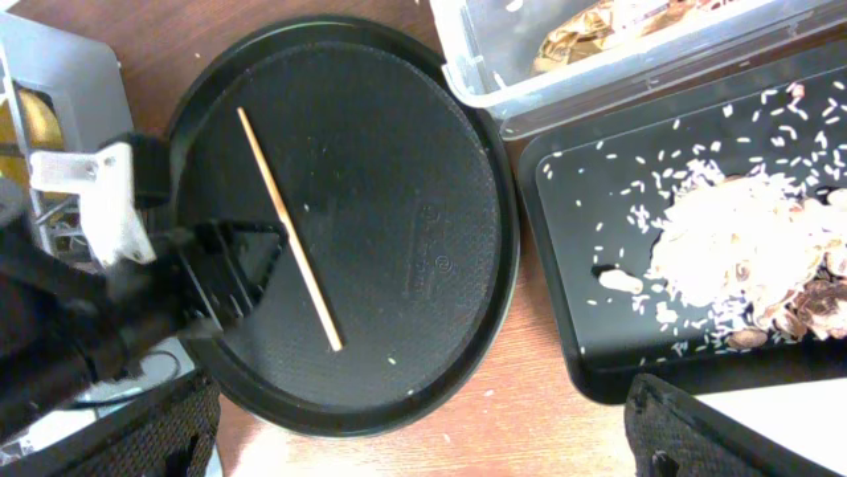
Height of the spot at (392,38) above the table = 0.015 m
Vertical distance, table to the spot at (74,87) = 0.050 m
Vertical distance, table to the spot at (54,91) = 0.067 m
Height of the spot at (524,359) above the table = 0.000 m
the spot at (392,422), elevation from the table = 0.016 m
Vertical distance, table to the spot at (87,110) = 0.044 m
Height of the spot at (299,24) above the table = 0.015 m
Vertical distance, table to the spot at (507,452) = 0.000 m
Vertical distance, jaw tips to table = 0.251 m
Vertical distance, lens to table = 0.338 m
